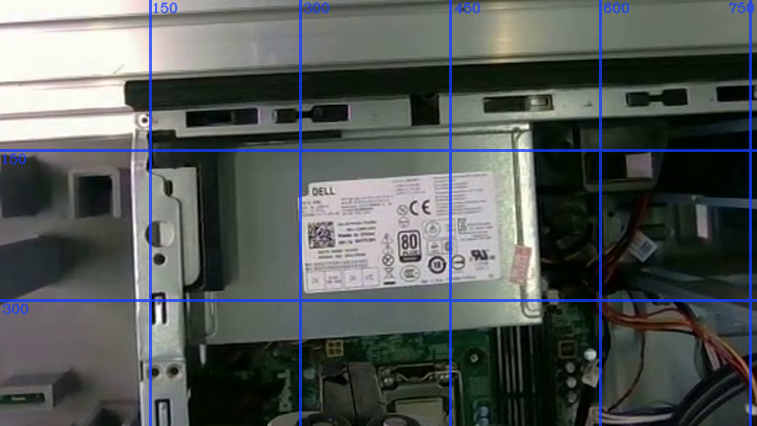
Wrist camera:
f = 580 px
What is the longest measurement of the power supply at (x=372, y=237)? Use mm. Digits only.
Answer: 121
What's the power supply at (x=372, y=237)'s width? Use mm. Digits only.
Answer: 76
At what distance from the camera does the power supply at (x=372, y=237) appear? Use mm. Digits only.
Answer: 223
